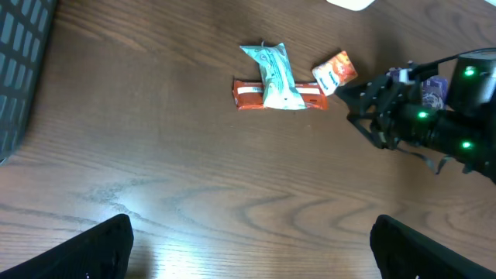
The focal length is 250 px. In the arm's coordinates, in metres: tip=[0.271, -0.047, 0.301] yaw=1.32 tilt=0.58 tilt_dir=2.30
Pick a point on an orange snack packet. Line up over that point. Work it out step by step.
Orange snack packet: at (246, 90)
Where the gripper would land: (179, 164)
Offset right in the image ≈ 0.100 m
Offset up in the image ≈ 0.118 m
Image right, in the arm's axes = (cos(yaw), sin(yaw)) = (cos(1.32), sin(1.32)) = (0.248, 0.969)
Image up, in the arm's axes = (-sin(yaw), cos(yaw)) = (-0.969, 0.248)
Move = offset right × image right + offset up × image up = 0.100 × (0.248, 0.969) + 0.118 × (-0.969, 0.248) = (-0.090, 0.126) m
Target = tip + move = (0.271, -0.047) + (-0.090, 0.126) = (0.181, 0.079) m
Distance to move = √((-0.090)² + 0.126²) = 0.155 m
Lined up before the move (within 0.02 m)? 0.155 ≥ 0.02, so no
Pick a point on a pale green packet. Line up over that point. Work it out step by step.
Pale green packet: at (283, 98)
Where the gripper would land: (179, 164)
Offset right in the image ≈ 0.143 m
Offset up in the image ≈ 0.102 m
Image right, in the arm's axes = (cos(yaw), sin(yaw)) = (cos(1.32), sin(1.32)) = (0.248, 0.969)
Image up, in the arm's axes = (-sin(yaw), cos(yaw)) = (-0.969, 0.248)
Move = offset right × image right + offset up × image up = 0.143 × (0.248, 0.969) + 0.102 × (-0.969, 0.248) = (-0.063, 0.164) m
Target = tip + move = (0.271, -0.047) + (-0.063, 0.164) = (0.208, 0.117) m
Distance to move = √((-0.063)² + 0.164²) = 0.176 m
Lined up before the move (within 0.02 m)? 0.176 ≥ 0.02, so no
